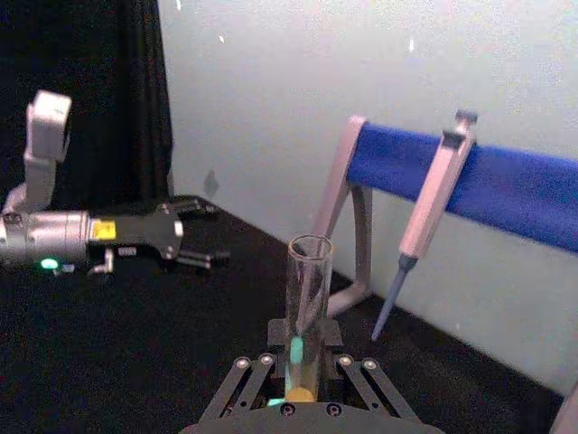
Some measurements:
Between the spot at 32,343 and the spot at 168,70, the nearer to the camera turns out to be the spot at 32,343.
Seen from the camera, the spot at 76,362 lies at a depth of 385 mm.
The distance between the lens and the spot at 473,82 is 411 mm.
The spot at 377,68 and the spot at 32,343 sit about 556 mm from each other.
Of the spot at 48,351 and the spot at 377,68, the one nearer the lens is the spot at 48,351.
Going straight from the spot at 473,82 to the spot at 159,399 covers 485 mm.
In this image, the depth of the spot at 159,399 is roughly 350 mm.
